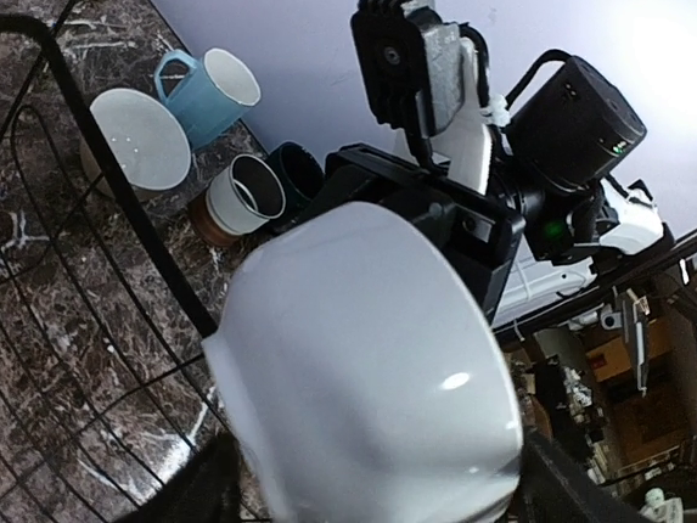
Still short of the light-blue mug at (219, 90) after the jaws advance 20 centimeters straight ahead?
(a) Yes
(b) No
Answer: a
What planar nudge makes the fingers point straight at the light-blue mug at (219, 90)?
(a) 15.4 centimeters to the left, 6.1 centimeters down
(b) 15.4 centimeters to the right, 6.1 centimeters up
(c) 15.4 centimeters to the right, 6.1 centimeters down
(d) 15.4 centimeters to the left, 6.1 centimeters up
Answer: d
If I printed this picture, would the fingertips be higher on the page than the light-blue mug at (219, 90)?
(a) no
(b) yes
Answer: a
